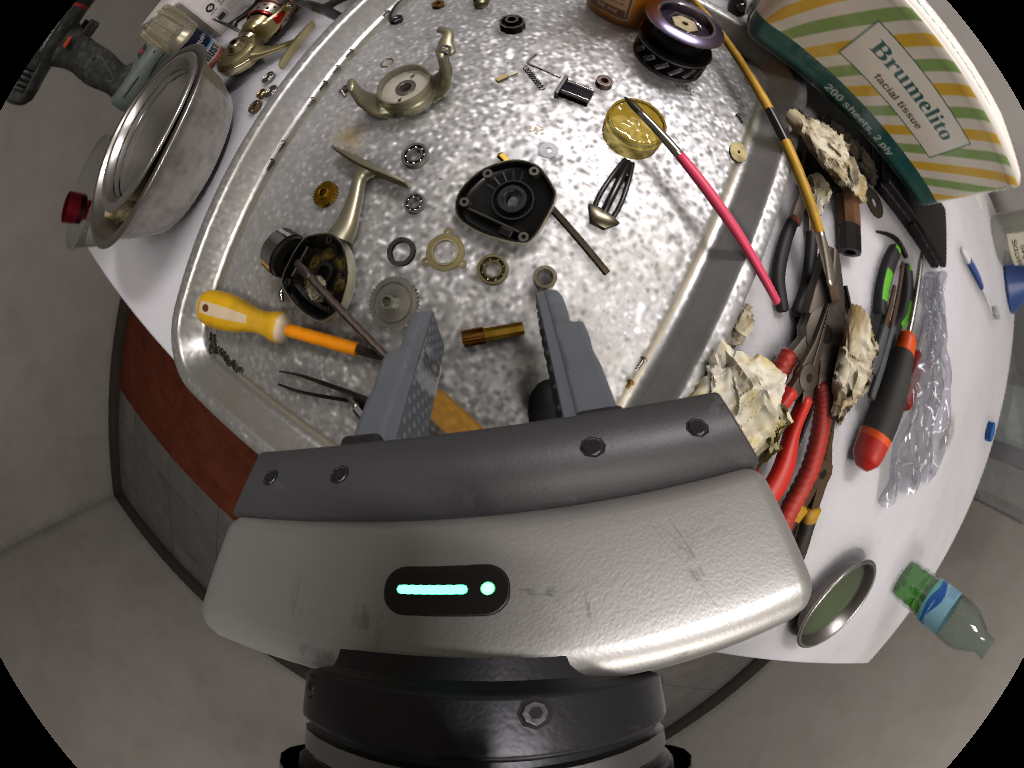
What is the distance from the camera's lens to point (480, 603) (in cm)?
4.1

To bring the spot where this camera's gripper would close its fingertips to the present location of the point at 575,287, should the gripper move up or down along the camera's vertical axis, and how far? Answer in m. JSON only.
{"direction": "up", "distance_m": 0.022}

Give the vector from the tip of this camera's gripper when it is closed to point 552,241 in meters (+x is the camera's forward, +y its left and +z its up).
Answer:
(0.020, -0.032, 0.046)

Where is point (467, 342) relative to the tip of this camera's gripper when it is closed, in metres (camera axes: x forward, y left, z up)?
(0.022, 0.012, -0.007)

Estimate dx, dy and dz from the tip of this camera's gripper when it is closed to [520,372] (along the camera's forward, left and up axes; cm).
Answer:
(3.1, -1.5, -2.2)

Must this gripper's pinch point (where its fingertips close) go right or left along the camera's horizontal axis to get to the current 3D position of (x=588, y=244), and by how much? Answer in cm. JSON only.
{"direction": "right", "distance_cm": 5.0}

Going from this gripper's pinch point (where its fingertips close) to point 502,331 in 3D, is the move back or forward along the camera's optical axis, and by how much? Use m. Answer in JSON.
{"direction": "forward", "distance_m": 0.021}

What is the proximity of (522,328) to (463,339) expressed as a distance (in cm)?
3.0

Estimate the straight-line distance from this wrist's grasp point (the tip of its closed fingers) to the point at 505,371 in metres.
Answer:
0.038

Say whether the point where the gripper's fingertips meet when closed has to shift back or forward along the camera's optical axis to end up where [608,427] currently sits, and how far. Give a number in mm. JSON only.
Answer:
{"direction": "back", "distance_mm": 86}

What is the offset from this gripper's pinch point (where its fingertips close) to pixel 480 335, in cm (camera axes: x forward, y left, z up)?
(2.1, 0.5, -0.4)

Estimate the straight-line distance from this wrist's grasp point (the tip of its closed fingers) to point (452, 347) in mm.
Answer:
38

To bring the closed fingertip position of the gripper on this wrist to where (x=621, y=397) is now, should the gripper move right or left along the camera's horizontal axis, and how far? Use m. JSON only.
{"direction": "right", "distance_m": 0.069}

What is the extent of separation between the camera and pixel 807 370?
148 millimetres

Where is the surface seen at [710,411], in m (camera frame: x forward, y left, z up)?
(0.061, -0.039, -0.005)

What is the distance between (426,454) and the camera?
65mm

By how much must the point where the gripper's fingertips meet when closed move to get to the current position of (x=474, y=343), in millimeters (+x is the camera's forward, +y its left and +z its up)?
(24, 8, -7)

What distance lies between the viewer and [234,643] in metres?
1.049
